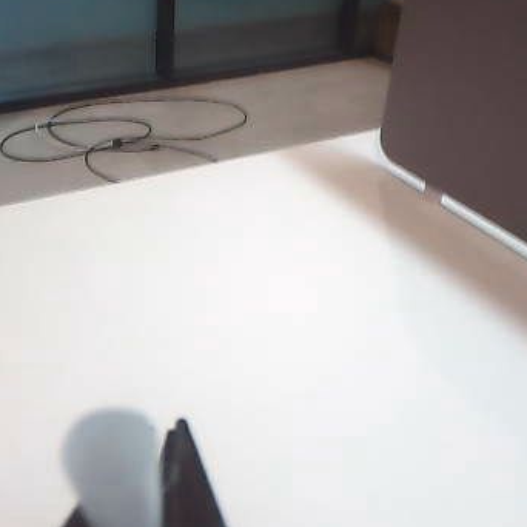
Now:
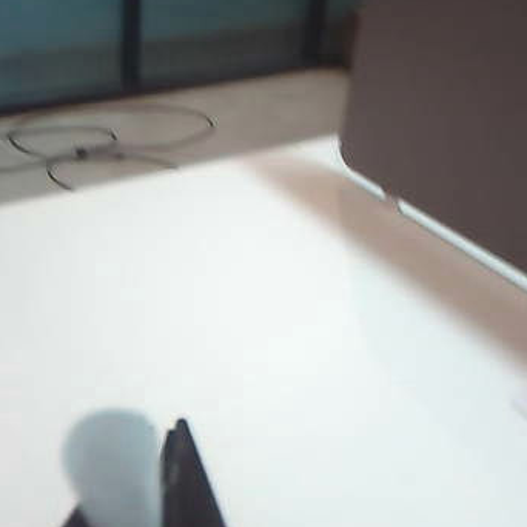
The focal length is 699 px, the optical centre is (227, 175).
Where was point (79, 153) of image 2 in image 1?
[116, 143]
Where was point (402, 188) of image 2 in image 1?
[444, 182]
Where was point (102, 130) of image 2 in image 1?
[138, 121]
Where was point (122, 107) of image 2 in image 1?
[157, 97]
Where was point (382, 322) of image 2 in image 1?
[425, 315]
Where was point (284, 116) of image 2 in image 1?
[318, 106]
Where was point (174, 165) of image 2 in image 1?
[212, 156]
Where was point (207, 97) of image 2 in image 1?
[241, 87]
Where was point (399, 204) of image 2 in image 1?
[442, 198]
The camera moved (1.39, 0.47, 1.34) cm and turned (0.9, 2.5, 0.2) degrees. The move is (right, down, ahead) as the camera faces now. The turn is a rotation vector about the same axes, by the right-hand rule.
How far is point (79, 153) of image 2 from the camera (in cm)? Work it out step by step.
Match in image 1: (116, 143)
Lens distortion: small
Without the rotation = (116, 143) rotated by (-0.9, -2.5, -0.2) degrees = (84, 154)
Parallax in x = 84 − 79 = 5 px, too small to triangulate
Depth by eye ≈ 251.2 cm
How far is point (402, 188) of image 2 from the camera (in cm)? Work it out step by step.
Match in image 1: (444, 182)
Lens distortion: small
Without the rotation = (444, 182) rotated by (-0.9, -2.5, -0.2) degrees = (411, 192)
Parallax in x = 411 − 402 = 9 px, too small to triangulate
Depth by eye ≈ 85.5 cm
